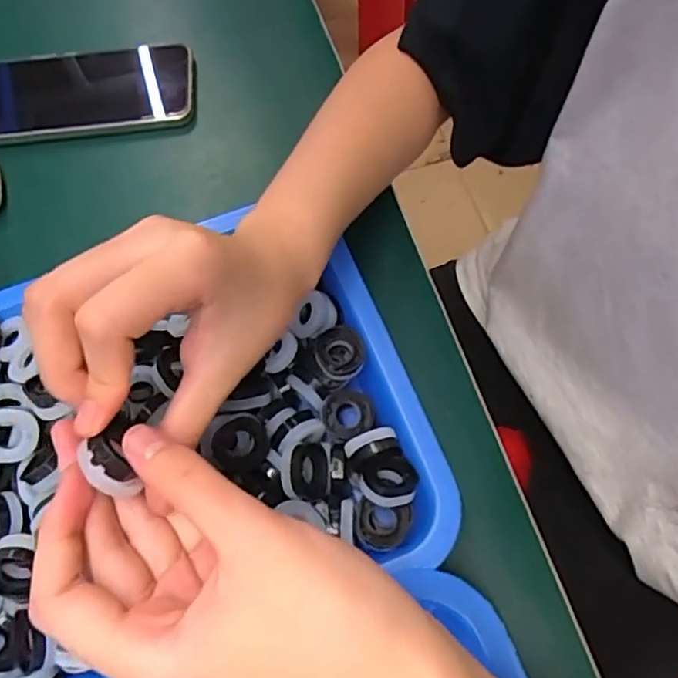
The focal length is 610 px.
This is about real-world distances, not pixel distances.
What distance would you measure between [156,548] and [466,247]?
0.541 meters

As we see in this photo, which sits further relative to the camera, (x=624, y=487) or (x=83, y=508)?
(x=624, y=487)

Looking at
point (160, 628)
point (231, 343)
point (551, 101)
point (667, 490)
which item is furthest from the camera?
point (667, 490)

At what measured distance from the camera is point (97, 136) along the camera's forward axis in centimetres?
42.4

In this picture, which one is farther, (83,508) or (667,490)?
(667,490)

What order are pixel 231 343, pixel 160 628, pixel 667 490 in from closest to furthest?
pixel 160 628 < pixel 231 343 < pixel 667 490

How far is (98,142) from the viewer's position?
426 millimetres

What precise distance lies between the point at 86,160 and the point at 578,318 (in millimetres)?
356

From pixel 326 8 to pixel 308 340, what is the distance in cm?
144.9

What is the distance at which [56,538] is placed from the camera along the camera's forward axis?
192mm

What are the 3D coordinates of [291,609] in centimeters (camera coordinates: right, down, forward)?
(-1.5, 8.2, 18.8)

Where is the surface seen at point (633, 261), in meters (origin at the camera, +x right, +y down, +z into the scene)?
(0.153, -0.041, 0.321)

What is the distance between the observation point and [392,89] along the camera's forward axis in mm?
354

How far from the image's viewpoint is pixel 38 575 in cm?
18.8

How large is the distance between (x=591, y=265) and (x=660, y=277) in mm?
52

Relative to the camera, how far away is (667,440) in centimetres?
36.7

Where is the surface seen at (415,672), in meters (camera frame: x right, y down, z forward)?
(0.023, 0.100, 0.190)

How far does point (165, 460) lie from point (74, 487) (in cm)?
3.1

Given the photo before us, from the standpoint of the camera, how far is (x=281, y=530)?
19.7 cm

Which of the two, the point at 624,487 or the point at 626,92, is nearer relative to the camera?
the point at 626,92

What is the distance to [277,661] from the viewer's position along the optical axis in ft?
0.612

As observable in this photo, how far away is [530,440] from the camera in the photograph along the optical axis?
0.594 meters

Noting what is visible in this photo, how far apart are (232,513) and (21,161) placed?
34.7 centimetres
